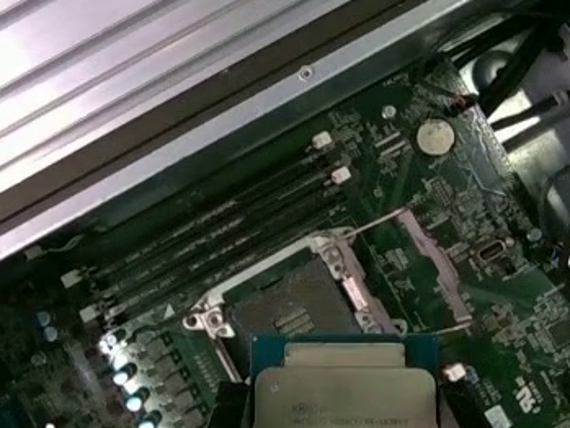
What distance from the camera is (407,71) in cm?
34.5

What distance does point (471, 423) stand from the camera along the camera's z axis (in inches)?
5.15

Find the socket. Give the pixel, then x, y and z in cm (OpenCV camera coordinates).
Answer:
(286, 307), at (0.1, 4.9, 34.7)

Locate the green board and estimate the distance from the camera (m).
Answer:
(520, 324), 0.344 m

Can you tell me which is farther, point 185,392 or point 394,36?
point 185,392

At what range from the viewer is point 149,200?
34.7cm

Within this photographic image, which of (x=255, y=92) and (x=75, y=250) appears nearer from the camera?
(x=255, y=92)

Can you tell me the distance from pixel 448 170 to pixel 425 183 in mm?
14

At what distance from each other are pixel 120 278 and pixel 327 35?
0.206 m

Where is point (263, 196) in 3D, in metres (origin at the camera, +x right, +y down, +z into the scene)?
(-0.011, -0.010, 0.348)

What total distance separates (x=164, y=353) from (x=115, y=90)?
15.1cm

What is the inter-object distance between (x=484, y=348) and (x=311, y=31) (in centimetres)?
21.8

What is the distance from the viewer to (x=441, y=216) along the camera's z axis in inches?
13.60

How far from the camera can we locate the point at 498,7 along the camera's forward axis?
316 mm

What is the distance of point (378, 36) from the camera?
0.649ft

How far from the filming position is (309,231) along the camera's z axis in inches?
13.68

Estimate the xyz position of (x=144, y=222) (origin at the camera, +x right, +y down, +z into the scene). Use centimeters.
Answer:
(-7.5, 0.4, 35.2)

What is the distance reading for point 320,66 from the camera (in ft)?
0.650

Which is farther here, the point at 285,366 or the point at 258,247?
the point at 258,247
